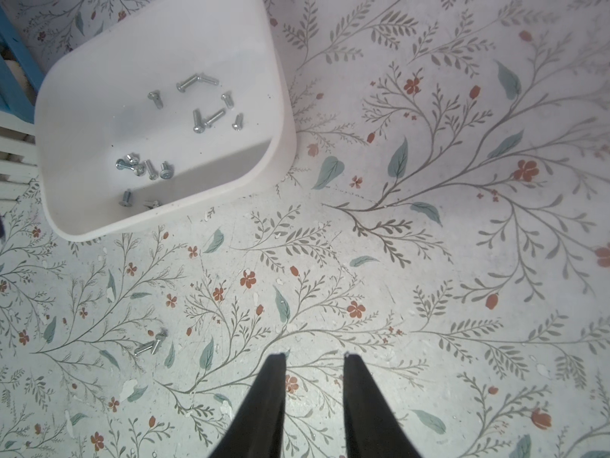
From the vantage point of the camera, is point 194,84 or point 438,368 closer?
point 438,368

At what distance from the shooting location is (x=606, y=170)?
17.1 cm

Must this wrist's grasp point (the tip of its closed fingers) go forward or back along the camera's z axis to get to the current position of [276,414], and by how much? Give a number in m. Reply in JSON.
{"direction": "back", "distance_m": 0.017}

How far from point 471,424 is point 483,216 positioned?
0.487 feet

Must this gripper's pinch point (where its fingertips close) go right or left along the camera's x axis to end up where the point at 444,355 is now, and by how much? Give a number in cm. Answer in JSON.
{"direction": "right", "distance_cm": 10.6}

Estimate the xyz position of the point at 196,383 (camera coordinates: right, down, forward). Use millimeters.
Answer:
(-110, 147, 268)

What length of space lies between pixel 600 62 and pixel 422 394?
0.865 feet

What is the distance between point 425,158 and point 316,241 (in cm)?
11.3

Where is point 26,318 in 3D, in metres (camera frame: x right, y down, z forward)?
(-0.363, 0.108, 0.348)

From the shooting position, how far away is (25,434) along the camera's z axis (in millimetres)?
340

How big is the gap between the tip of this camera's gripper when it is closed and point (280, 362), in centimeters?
1.5

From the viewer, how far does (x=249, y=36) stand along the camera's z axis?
0.797 ft

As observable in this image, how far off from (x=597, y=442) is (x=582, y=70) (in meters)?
0.242

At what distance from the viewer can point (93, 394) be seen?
1.011 feet

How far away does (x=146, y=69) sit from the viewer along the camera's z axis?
264 millimetres

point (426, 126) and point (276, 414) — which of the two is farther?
point (426, 126)

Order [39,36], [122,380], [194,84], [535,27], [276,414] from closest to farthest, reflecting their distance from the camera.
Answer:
1. [276,414]
2. [535,27]
3. [194,84]
4. [122,380]
5. [39,36]

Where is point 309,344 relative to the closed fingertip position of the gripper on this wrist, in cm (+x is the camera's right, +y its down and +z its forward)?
(0.1, 4.8, 13.7)

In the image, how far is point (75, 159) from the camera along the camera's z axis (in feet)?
0.894

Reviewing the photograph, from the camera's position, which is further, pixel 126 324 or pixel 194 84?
pixel 126 324

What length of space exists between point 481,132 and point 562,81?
0.062 meters

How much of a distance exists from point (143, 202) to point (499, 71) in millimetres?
354

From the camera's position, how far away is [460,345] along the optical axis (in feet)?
0.644

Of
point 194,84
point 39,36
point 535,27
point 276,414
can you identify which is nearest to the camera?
point 276,414

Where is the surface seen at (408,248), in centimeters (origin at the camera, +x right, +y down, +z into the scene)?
(8.6, 1.4, 21.0)

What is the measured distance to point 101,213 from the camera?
280mm

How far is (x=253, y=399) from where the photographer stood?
7.2 centimetres
